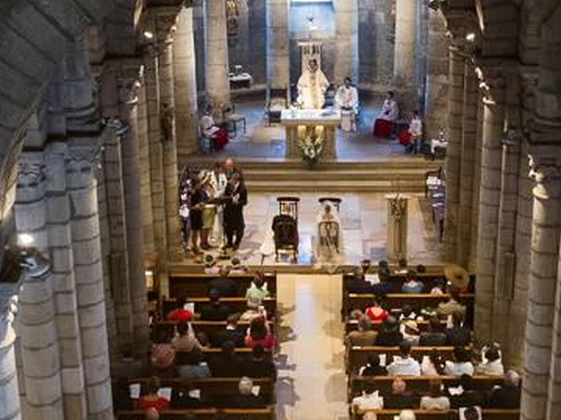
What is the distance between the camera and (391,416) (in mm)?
15606

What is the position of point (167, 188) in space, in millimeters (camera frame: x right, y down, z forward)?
(-2229, -443, 21580)

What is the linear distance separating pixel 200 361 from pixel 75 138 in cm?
533

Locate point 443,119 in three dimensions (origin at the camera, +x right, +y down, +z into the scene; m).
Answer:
(4.21, -2.35, 27.92)

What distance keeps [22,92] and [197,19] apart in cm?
2227

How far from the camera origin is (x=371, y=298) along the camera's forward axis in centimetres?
1921

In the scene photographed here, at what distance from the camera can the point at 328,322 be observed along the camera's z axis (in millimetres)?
19975

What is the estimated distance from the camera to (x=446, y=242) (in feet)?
70.5

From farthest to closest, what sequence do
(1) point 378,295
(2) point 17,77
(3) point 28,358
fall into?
(1) point 378,295 > (3) point 28,358 > (2) point 17,77

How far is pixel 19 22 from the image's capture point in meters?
8.62

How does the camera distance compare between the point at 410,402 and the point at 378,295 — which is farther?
the point at 378,295

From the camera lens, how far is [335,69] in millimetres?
31485

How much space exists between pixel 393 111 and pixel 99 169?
49.5 feet

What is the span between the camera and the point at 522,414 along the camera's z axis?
14.4 meters

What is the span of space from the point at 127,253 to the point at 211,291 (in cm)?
247

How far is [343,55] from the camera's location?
31145mm

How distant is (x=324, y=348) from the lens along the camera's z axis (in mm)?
18934

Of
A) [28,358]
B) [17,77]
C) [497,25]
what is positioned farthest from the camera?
[497,25]

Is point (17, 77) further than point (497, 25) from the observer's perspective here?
No

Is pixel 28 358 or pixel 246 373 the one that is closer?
pixel 28 358

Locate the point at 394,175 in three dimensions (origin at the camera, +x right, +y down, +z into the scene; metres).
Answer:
(2.80, -0.85, 26.59)

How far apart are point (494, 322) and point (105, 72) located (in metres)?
7.49

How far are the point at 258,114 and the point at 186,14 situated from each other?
4.88 m
